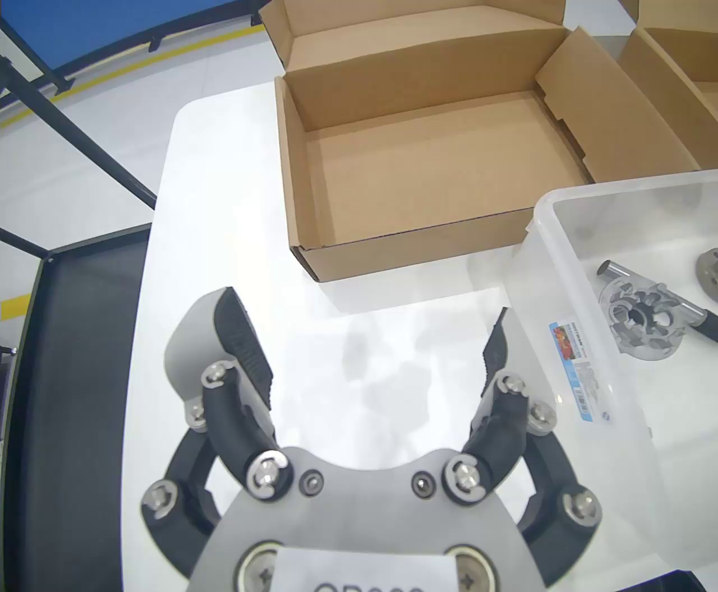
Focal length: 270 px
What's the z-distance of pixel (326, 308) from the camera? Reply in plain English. Pixel (326, 308) sits 26.0 cm from the camera.
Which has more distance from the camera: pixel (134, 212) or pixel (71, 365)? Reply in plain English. Between pixel (71, 365) and pixel (134, 212), the object deeper in the scene is pixel (134, 212).
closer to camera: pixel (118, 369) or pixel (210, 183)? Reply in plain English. From the camera's viewpoint, the closer of pixel (118, 369) and pixel (210, 183) is pixel (210, 183).
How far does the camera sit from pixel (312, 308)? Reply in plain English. Pixel (312, 308) sits 26.3 cm from the camera.
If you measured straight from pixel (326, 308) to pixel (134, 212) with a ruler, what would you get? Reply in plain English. A string stretched from pixel (326, 308) to pixel (134, 212) would measure 155.1 cm.
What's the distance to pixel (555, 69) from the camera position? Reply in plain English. Looking through the camera, pixel (555, 69) is about 27.4 cm away.
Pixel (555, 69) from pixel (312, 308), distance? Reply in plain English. Measured in 3D, the distance from pixel (555, 69) to pixel (312, 308) is 37.5 cm.
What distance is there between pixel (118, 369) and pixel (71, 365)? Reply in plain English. Pixel (118, 369) and pixel (71, 365) sit about 11.2 cm from each other.
